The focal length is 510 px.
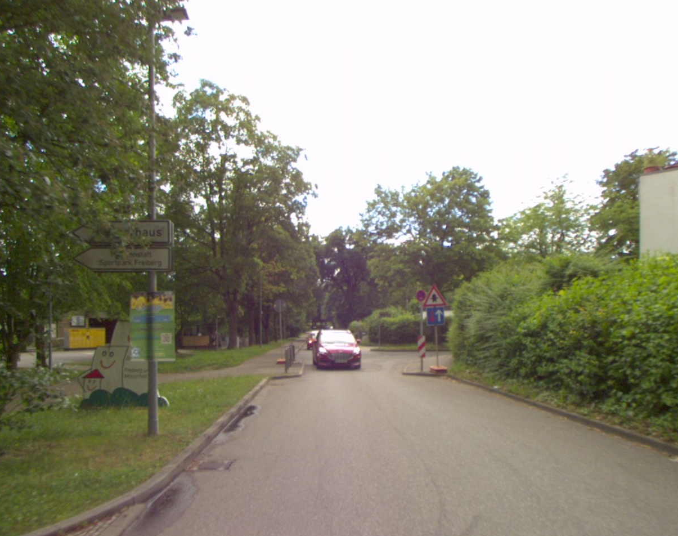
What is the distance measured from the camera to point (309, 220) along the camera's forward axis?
36.7m

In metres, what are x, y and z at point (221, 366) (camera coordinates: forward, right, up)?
(22.50, -5.30, -4.45)

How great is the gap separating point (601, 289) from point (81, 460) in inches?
369

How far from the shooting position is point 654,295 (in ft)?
24.7

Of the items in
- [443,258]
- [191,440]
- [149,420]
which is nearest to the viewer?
[191,440]

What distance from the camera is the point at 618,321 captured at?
327 inches

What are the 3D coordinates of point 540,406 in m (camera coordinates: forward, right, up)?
(9.44, 3.79, -2.61)

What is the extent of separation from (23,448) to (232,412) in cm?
386

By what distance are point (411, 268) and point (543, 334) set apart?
77.5ft

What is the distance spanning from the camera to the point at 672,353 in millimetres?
6505

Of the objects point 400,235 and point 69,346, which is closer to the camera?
point 400,235

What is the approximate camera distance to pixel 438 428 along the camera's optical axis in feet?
27.1

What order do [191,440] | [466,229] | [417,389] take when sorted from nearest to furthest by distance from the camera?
1. [191,440]
2. [417,389]
3. [466,229]

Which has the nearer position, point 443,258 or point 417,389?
point 417,389

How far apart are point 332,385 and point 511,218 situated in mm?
33072

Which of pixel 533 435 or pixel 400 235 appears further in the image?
pixel 400 235

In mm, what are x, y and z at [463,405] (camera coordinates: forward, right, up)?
(10548, 2621, -2913)

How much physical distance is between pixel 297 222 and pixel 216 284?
23.2ft

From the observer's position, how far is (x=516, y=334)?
11.8 m

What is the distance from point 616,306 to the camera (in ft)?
27.4

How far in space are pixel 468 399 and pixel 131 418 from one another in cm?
719

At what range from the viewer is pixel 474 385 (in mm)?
13207

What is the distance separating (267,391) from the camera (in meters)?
14.4
